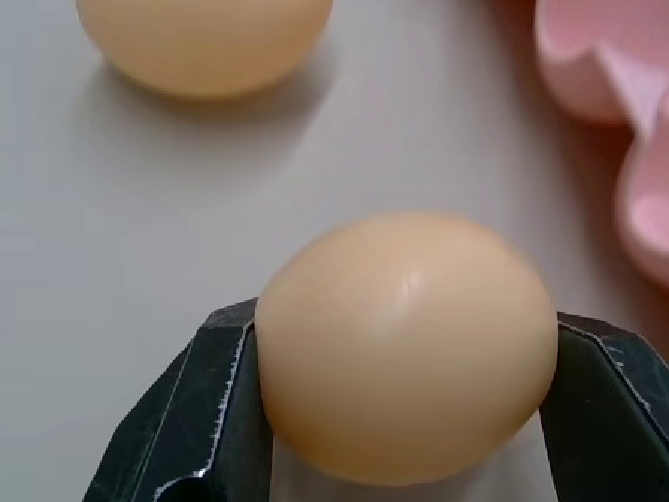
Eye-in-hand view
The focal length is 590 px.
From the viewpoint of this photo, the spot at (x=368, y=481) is 3.1 inches away.
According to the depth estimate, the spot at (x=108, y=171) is 4.6 inches from the camera.
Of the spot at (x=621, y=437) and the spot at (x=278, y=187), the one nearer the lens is the spot at (x=621, y=437).
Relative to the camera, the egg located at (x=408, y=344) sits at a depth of 2.9 inches.
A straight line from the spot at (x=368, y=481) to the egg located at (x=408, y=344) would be 0.8 inches long.
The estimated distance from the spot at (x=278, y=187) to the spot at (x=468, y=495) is 2.7 inches.
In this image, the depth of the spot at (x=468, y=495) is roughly 3.7 inches.
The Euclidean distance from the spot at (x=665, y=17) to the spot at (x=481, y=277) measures 3.5 inches.
